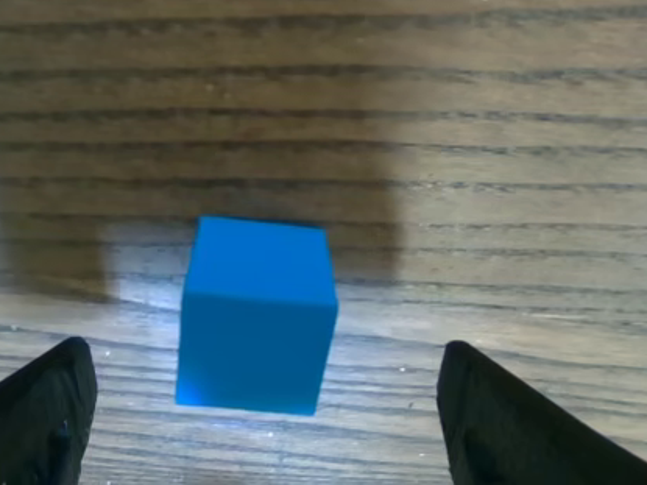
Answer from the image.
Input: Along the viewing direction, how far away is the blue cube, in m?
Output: 0.086 m
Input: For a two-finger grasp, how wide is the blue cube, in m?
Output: 0.026 m
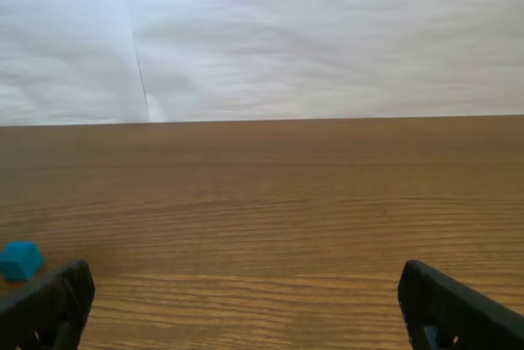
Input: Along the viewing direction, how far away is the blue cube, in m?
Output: 0.307 m
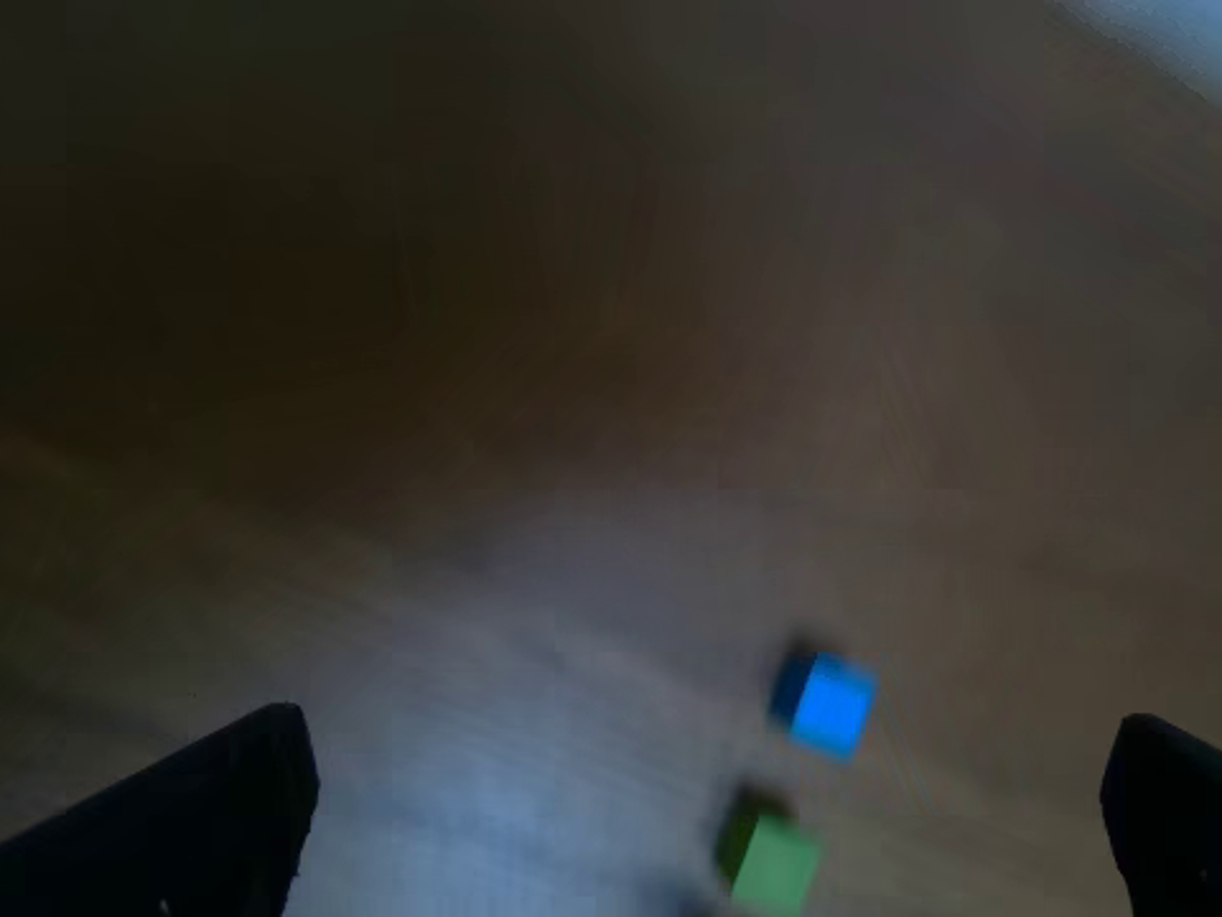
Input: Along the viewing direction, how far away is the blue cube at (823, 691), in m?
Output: 0.303 m
